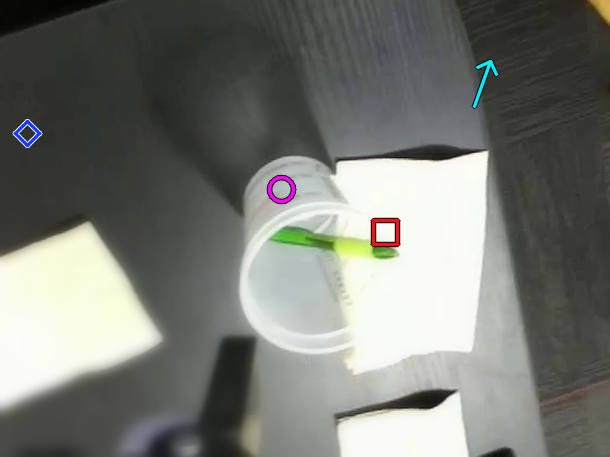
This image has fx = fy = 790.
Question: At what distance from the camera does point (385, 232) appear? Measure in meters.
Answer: 0.552

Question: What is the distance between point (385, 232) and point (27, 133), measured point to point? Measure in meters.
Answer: 0.241

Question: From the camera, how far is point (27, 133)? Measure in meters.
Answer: 0.485

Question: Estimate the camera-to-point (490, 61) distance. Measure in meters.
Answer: 1.494

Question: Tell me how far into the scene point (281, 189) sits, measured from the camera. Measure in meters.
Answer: 0.464

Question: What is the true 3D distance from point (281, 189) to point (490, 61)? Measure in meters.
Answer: 1.129

